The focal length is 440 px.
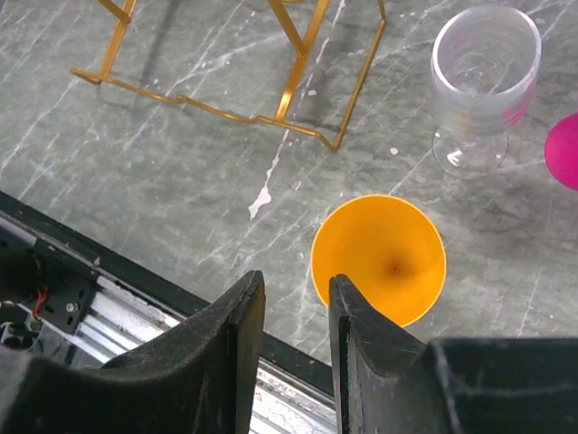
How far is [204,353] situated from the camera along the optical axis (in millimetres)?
78

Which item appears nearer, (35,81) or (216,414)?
(216,414)

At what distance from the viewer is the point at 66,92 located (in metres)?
0.60

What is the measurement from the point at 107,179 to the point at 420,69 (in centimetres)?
39.0

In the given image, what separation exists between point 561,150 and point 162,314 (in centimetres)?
44.3

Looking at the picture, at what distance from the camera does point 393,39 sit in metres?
0.45

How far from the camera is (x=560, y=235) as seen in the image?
373 mm

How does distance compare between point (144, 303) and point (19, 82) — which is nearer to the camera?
point (144, 303)

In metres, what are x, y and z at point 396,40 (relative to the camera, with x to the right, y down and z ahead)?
(0.113, -0.184, 0.451)

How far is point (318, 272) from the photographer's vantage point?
28.0cm

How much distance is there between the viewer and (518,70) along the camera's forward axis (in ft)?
0.84

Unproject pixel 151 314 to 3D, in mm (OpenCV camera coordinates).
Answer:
(-158, 113, 504)

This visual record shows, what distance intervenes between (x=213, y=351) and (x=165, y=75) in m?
0.52

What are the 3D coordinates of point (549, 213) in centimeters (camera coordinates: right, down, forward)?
(23.5, -0.4, 37.8)

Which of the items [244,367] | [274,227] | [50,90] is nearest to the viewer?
[244,367]

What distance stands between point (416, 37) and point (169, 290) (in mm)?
385

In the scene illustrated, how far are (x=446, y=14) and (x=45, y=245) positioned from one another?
0.55 meters

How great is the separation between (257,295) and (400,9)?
1.388ft

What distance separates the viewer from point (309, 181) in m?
0.46

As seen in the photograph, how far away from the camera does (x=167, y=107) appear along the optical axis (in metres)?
0.54

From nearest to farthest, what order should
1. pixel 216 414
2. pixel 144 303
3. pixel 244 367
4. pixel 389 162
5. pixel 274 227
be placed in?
pixel 216 414 < pixel 244 367 < pixel 389 162 < pixel 274 227 < pixel 144 303

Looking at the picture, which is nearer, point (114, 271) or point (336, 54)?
point (336, 54)

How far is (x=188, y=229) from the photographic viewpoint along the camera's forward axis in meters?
0.50
